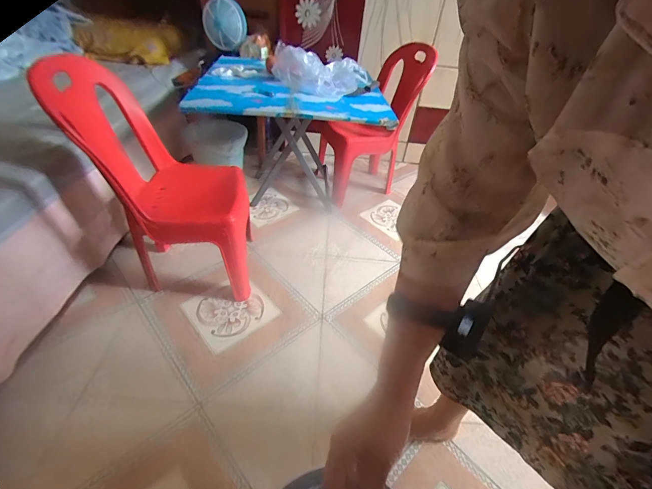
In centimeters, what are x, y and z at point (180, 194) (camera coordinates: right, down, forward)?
(-49.7, -17.2, 112.0)

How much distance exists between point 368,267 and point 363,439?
96.4 cm

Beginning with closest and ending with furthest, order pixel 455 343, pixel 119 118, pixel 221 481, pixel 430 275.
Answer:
pixel 430 275
pixel 455 343
pixel 221 481
pixel 119 118

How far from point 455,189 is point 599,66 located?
138 mm

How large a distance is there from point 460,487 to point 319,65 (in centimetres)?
139.1

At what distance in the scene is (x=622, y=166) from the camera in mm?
183

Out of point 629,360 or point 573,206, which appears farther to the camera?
point 629,360

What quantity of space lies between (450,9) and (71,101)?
163.9 cm

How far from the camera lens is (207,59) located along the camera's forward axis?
1.87 m

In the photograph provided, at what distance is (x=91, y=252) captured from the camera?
1.06 m

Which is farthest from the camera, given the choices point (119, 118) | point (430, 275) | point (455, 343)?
point (119, 118)

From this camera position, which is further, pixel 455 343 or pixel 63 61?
pixel 63 61

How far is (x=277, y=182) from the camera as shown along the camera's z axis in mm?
1562

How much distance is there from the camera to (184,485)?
720mm

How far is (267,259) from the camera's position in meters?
1.29

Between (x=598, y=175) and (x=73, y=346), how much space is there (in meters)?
1.21

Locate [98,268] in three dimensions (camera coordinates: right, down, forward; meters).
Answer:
(-0.744, 0.078, 1.077)

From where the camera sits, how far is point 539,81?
0.19 metres

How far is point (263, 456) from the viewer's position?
0.76m

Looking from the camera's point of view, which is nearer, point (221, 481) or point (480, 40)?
point (480, 40)

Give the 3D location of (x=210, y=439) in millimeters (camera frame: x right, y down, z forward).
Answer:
(-275, 467, 781)

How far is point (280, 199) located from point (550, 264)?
124.2 cm

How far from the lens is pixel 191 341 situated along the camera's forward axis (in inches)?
38.62
